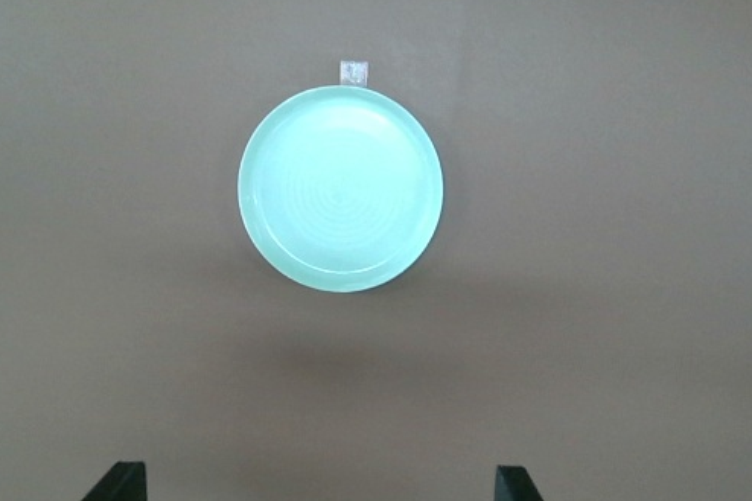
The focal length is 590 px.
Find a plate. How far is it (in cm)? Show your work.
Position in the image: (340, 168)
Endpoints: (340, 86), (340, 291)
Span in pixels = 291 - 86 = 205 px
Actual span ≈ 18.7 cm
Distance from the camera = focal length * actual span / span in pixels = 590 * 18.7 / 205 = 53.8 cm
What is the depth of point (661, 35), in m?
0.510
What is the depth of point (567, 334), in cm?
55.9
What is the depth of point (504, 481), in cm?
13.9
